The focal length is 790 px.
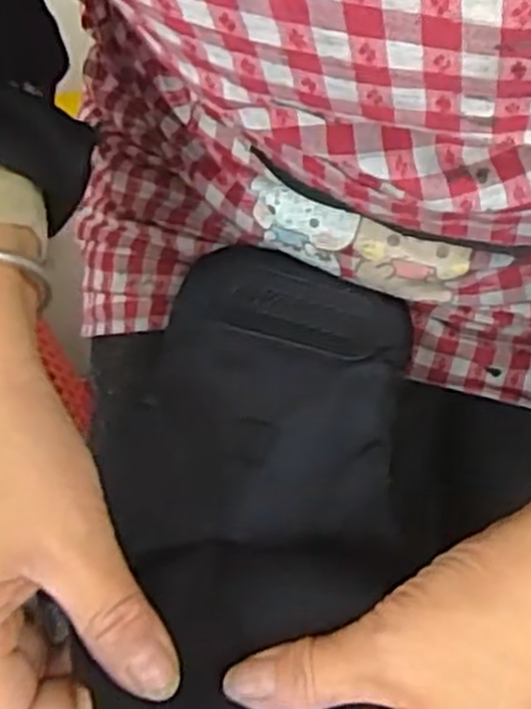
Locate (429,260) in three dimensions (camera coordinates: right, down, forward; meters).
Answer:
(0.068, -0.039, 0.321)

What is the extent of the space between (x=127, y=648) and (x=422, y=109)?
195 millimetres

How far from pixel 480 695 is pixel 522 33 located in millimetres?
188

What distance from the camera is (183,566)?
335mm

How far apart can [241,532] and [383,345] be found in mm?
100

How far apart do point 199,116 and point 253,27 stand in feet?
0.482

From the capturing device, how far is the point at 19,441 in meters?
0.275

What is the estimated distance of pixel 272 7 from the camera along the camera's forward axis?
0.597 feet

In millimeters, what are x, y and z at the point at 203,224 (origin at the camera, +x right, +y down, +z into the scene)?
(-28, -62, 378)

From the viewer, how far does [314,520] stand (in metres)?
0.351

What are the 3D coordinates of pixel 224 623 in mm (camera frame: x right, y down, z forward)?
(-14, 103, 324)

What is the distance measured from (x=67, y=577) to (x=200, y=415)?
0.322 feet

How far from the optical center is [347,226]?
1.077 feet

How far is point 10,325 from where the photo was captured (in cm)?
28.7

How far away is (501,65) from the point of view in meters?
0.177

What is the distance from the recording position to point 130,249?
0.402 m

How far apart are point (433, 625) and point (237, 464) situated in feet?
0.411

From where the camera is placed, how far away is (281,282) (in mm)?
363
